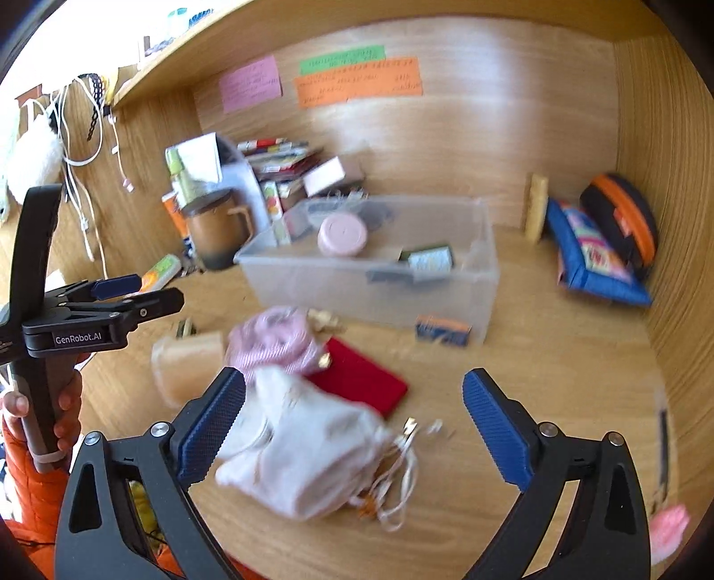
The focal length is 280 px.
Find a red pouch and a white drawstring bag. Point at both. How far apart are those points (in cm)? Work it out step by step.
Red pouch: at (357, 379), depth ≈ 20.6 cm
White drawstring bag: at (304, 446), depth ≈ 12.1 cm
Offset in the image plane ≈ 3.0 cm
Depth offset = 20.6 - 12.1 = 8.5 cm
Total distance = √(offset in the image plane² + depth offset²) = √(3.0² + 8.5²) = 9.0 cm
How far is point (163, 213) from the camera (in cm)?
43.7
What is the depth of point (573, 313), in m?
0.233
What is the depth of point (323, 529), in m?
0.130
